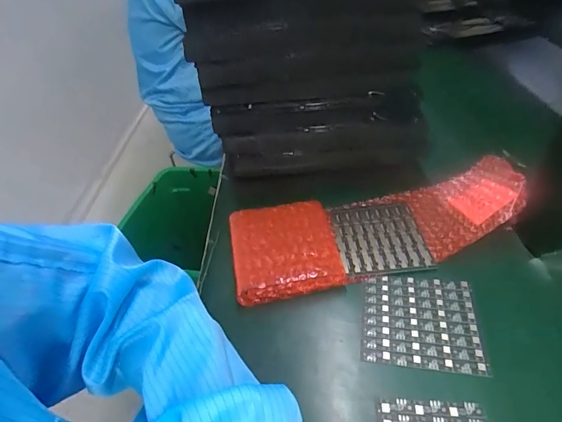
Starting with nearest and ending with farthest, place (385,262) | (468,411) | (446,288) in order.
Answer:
(468,411)
(446,288)
(385,262)

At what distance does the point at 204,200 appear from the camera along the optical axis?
2.821 feet

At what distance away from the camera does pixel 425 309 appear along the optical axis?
346 millimetres

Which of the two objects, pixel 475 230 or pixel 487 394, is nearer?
pixel 487 394

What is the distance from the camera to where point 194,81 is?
92.1 centimetres

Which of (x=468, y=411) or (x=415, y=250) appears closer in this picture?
(x=468, y=411)

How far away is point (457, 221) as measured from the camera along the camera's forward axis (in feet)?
1.356

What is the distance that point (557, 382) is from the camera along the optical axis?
0.953ft

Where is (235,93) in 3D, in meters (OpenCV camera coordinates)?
(-0.050, -0.130, 0.408)

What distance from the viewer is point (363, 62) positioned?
415mm

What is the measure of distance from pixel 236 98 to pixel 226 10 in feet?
0.282

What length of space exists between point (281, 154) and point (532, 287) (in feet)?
0.962

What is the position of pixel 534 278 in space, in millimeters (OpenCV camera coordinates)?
(245, 65, 358)

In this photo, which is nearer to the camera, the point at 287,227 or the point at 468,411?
the point at 468,411

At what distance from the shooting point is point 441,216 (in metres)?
0.436

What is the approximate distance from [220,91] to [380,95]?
17.8 cm

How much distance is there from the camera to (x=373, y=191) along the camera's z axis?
0.474m

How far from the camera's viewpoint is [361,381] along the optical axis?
0.991 feet

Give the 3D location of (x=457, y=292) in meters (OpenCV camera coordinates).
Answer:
(0.169, 0.078, 0.354)

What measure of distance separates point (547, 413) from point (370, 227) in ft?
0.748

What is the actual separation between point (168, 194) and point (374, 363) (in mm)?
682

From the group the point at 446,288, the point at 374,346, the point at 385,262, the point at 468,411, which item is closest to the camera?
the point at 468,411

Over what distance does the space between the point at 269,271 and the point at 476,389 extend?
0.201m
